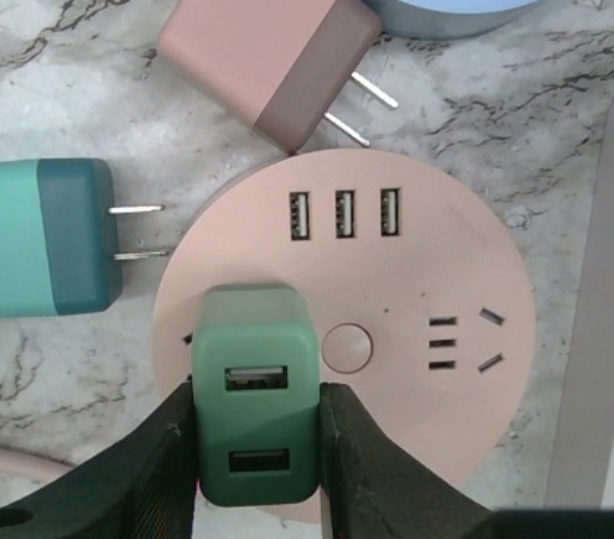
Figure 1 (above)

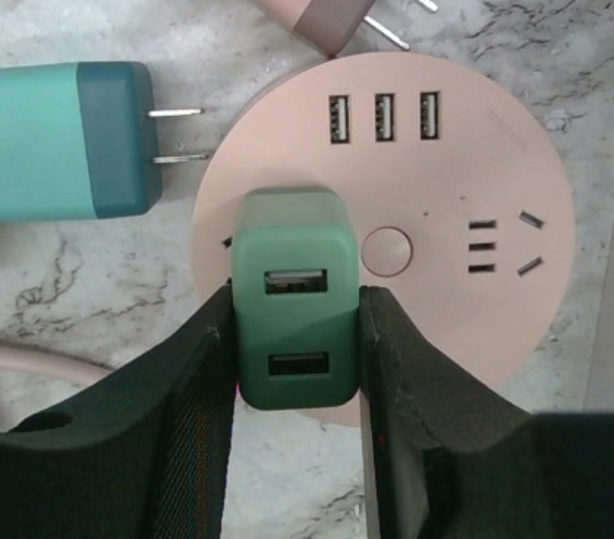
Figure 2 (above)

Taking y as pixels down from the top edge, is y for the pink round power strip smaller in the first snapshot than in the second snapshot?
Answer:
No.
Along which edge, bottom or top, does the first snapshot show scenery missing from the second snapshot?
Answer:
Top.
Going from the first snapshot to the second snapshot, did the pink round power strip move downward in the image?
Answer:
No.
